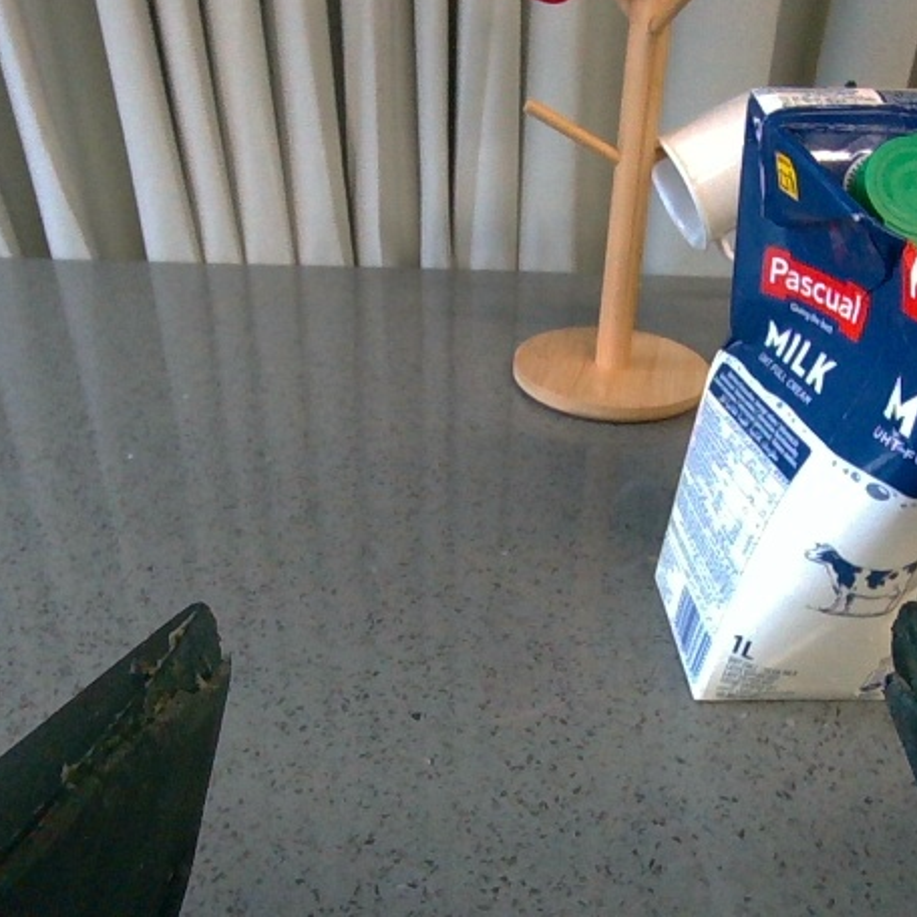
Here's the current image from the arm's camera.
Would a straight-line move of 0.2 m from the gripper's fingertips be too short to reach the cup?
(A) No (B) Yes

(B) Yes

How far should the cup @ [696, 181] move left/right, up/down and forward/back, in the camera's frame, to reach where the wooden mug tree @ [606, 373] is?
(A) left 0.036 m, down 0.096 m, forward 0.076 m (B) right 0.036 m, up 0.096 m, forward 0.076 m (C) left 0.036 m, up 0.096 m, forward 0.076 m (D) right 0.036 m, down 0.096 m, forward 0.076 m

(A) left 0.036 m, down 0.096 m, forward 0.076 m

